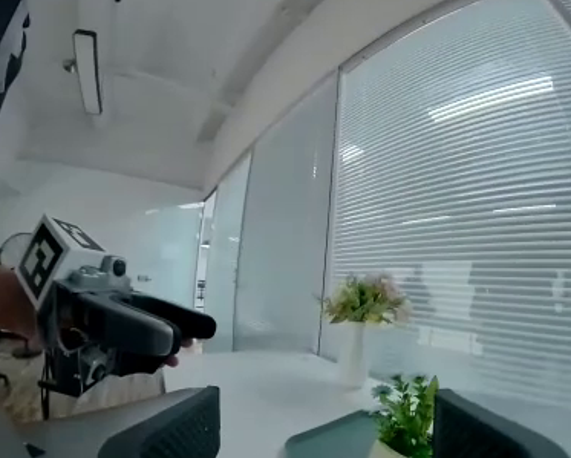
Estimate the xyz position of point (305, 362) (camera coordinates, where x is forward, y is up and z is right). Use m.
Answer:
(0.799, -0.511, 0.065)

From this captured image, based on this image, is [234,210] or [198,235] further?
[198,235]

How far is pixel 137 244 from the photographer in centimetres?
300.2

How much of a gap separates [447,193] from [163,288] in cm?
345.8

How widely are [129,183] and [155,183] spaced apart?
1.197 feet

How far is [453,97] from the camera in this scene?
62.3 cm

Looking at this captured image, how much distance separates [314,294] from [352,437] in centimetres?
70.7

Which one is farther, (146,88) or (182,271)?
(182,271)

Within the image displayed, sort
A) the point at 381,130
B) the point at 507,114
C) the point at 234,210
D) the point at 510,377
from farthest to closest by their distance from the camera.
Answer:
1. the point at 234,210
2. the point at 381,130
3. the point at 507,114
4. the point at 510,377

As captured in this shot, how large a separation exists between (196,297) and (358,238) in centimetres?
304.6

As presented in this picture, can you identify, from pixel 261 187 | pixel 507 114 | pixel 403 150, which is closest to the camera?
pixel 507 114

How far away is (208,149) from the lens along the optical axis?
383.9 cm

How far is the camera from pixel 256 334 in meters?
1.391

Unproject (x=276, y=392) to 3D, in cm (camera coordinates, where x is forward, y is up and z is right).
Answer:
(50.3, -41.1, -3.7)

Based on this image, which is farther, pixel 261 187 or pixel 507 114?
pixel 261 187

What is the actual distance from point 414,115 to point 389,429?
0.933m

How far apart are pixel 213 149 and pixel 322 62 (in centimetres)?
263.1

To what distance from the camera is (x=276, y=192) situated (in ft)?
4.945

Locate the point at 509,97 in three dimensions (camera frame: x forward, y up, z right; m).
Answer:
(0.465, 0.428, 0.623)

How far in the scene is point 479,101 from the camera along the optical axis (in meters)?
0.543

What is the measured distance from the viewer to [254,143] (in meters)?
2.072

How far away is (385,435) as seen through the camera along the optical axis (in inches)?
8.10

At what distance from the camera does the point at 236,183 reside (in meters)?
2.273
